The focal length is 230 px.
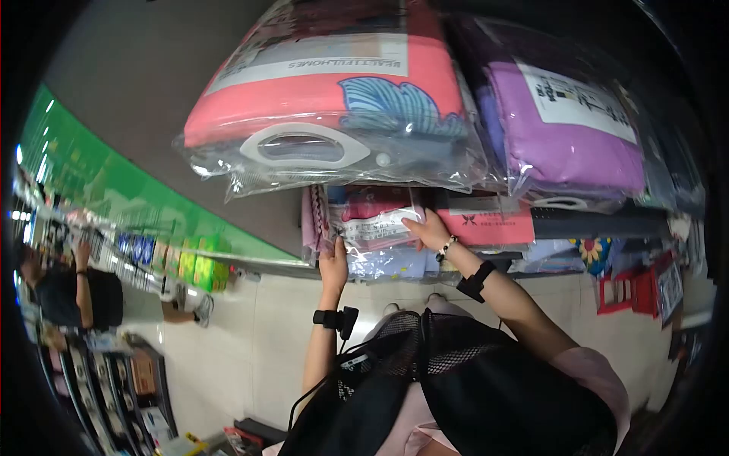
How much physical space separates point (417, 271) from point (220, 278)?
1.094 m

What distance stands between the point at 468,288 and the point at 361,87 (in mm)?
393

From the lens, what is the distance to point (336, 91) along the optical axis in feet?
0.511

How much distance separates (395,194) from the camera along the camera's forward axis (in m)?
0.501

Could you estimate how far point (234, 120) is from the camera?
0.530 ft

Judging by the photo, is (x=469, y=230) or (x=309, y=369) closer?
(x=309, y=369)

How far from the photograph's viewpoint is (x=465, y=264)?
15.61 inches

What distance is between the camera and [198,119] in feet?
0.541

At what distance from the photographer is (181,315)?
1.069m

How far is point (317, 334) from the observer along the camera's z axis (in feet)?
1.272

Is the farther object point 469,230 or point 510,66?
point 469,230

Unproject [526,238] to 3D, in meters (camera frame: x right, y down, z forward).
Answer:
(0.401, 0.033, 0.494)

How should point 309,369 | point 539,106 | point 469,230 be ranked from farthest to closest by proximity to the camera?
point 469,230
point 309,369
point 539,106

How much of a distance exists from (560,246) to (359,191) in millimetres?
857

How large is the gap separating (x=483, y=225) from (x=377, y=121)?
1.466 feet

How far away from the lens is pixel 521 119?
18.0cm

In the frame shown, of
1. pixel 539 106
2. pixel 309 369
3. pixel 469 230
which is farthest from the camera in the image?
pixel 469 230

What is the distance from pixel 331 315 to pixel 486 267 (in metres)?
0.293

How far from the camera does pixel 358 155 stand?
17.5 cm

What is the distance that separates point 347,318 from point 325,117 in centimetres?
39.3

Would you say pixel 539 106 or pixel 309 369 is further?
pixel 309 369

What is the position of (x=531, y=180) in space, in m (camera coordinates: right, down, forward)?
(0.167, -0.046, 0.191)

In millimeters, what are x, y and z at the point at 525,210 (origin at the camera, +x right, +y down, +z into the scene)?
(405, -38, 500)
